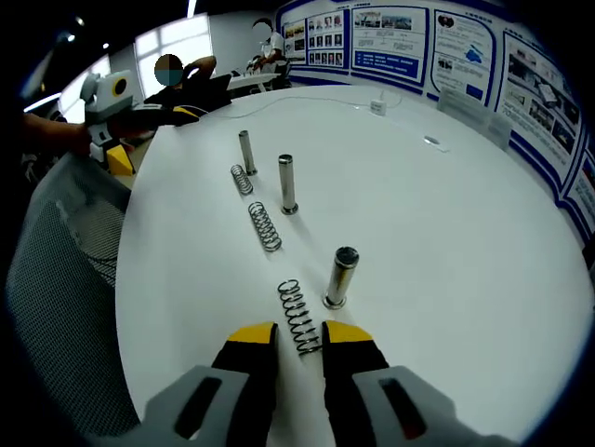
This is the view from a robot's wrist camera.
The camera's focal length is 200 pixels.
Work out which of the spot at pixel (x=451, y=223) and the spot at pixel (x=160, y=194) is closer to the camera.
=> Going with the spot at pixel (x=451, y=223).
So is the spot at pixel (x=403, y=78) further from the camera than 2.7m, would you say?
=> no
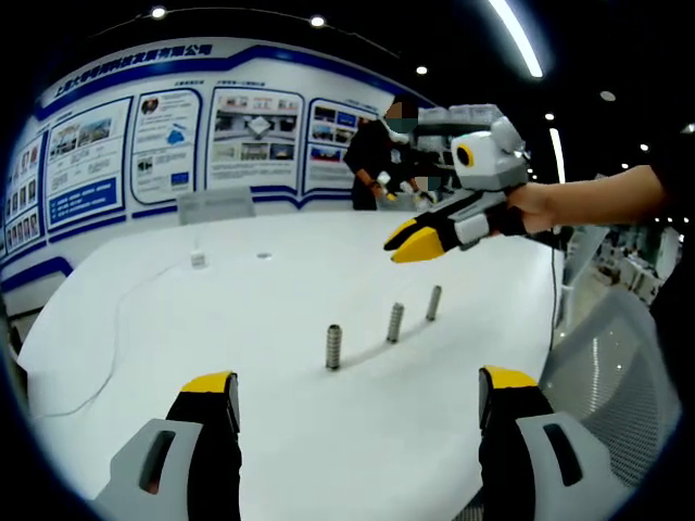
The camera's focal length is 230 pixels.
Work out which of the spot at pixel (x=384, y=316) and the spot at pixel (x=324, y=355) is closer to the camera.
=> Going with the spot at pixel (x=324, y=355).
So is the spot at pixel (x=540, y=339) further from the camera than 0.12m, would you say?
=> yes
